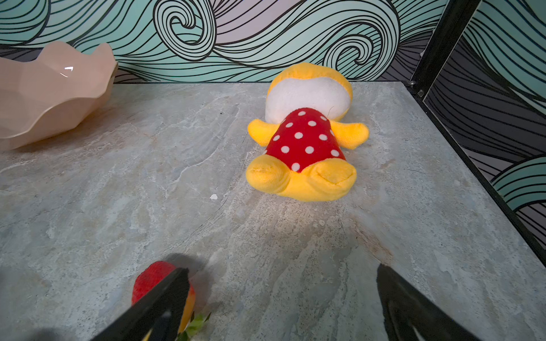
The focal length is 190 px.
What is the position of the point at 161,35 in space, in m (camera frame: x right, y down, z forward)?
(-0.232, -0.241, 0.372)

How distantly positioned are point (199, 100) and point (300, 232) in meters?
0.287

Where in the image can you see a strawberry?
(153, 280)

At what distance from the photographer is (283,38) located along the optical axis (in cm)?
37.4

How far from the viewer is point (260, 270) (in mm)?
171

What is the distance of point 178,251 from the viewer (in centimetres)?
18.2

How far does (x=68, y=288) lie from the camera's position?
0.537 feet

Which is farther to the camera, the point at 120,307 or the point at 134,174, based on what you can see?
the point at 134,174

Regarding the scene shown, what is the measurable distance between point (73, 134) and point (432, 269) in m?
0.483

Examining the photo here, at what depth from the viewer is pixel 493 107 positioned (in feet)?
0.927

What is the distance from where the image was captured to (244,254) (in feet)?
0.590

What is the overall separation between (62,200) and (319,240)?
289 millimetres

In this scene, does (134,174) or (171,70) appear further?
(171,70)

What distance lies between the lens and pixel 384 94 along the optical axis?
1.145ft

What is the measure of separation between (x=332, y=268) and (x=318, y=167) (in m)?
0.086

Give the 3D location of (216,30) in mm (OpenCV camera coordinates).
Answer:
(-123, -246, 366)

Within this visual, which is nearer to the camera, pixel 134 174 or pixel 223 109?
pixel 134 174

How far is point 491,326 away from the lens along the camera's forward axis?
145mm
